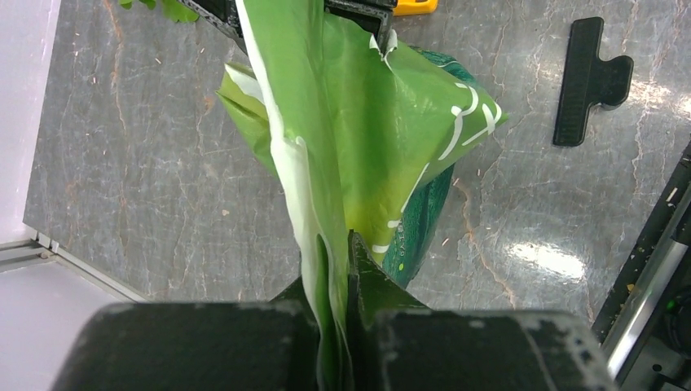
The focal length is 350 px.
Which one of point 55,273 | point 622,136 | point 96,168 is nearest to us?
point 622,136

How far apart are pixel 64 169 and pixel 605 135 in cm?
63.4

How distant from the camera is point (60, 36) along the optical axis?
46.4cm

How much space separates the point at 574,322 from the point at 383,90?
0.378ft

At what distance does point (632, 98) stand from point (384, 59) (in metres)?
0.257

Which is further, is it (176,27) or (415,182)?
(176,27)

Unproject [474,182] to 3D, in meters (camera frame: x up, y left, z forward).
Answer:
(0.012, -0.112, 0.319)

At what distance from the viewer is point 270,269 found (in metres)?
0.391

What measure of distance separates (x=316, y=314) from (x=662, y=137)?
33.1 centimetres

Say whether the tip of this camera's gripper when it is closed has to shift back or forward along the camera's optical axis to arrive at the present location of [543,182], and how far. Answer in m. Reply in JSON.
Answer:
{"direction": "forward", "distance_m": 0.153}

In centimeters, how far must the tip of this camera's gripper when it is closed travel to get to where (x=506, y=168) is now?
21.7

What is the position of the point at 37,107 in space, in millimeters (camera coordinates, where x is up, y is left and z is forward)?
(124, 435, 484)

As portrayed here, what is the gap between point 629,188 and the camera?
283 mm

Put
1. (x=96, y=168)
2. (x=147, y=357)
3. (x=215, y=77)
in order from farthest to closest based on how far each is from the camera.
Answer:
(x=96, y=168), (x=215, y=77), (x=147, y=357)

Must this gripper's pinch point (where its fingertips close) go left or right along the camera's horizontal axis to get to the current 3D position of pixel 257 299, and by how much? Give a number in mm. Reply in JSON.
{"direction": "left", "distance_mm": 104}

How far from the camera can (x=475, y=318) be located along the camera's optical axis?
33mm

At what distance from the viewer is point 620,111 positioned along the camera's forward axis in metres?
0.281

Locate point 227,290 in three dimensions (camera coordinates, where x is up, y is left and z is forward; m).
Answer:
(-0.110, 0.145, 0.411)

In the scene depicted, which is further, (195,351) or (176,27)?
(176,27)

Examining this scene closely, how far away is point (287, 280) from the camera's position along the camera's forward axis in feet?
1.266

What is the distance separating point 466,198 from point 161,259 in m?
0.371

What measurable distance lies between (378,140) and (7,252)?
645 millimetres

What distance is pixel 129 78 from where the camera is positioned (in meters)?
0.434

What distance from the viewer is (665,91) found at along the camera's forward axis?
271mm

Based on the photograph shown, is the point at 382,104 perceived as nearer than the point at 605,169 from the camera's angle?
Yes

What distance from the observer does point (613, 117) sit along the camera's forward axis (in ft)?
0.928

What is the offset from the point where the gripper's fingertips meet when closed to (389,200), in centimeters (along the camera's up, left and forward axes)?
(1.7, -1.7, -0.8)
